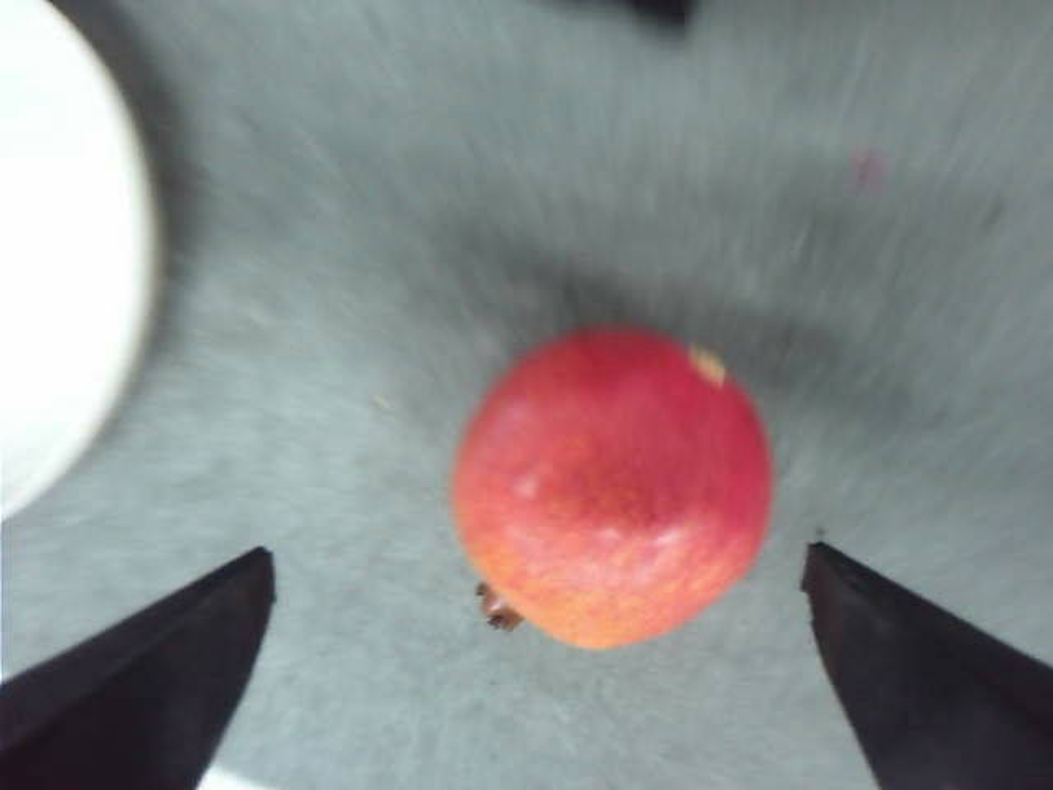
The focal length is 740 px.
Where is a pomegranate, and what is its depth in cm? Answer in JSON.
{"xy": [614, 487], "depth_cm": 15.8}
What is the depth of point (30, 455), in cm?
25.0
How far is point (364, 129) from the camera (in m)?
0.24
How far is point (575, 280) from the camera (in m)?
0.23
